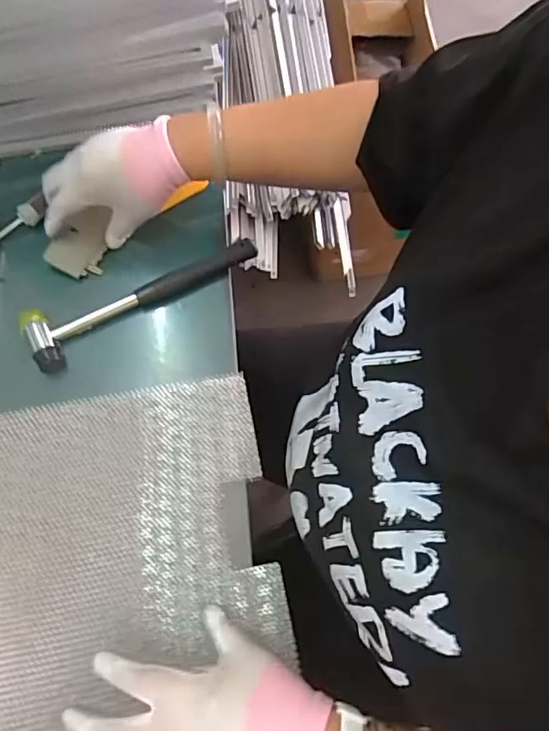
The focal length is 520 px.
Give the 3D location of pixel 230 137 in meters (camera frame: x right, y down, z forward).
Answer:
(-0.041, -0.209, 0.478)

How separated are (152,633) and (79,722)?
0.091 meters

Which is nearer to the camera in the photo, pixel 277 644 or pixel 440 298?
pixel 440 298

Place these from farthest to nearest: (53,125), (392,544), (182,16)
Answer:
(53,125) → (182,16) → (392,544)

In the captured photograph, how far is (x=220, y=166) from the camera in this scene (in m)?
0.483

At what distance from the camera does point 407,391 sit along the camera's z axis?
0.989 ft

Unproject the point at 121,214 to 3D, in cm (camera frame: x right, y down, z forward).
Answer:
(-14.9, -14.7, 50.7)

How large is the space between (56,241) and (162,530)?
12.17 inches

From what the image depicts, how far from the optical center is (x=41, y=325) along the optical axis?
50.0cm

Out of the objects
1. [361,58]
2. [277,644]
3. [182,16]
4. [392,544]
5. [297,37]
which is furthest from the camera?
[361,58]

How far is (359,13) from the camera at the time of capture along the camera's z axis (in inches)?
44.63

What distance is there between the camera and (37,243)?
0.637 metres

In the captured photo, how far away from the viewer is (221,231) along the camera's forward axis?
611mm

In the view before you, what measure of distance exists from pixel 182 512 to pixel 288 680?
164 mm

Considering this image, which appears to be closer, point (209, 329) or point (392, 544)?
point (392, 544)

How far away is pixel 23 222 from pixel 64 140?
118mm

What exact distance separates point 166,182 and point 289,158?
0.377 ft

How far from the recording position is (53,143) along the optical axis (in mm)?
587

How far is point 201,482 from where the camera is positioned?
0.478 m

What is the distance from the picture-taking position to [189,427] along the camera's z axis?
0.495m

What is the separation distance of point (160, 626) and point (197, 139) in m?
0.427

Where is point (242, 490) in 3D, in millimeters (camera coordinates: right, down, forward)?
(-29, 115, 478)

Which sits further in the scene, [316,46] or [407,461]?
[316,46]
